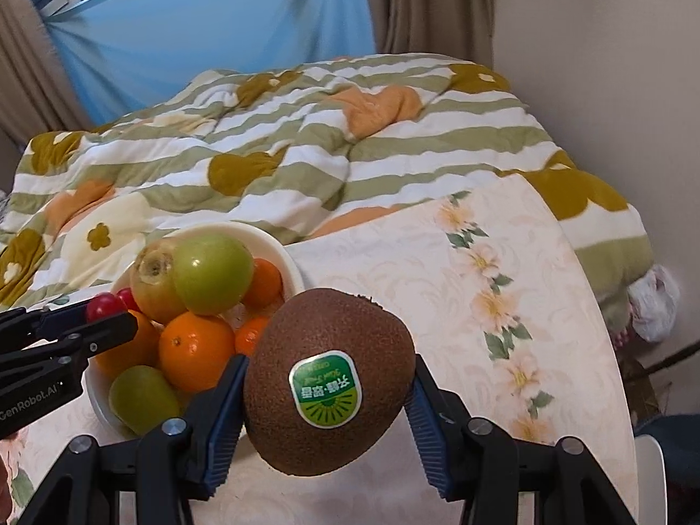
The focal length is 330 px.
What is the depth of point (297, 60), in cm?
117.3
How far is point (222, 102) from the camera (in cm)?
88.1
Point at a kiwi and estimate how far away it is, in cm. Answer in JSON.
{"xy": [329, 385], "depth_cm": 8.4}
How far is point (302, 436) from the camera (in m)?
0.09
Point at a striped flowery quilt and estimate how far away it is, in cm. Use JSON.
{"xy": [297, 147], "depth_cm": 60.5}
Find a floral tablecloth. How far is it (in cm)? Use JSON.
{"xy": [486, 287], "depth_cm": 23.7}
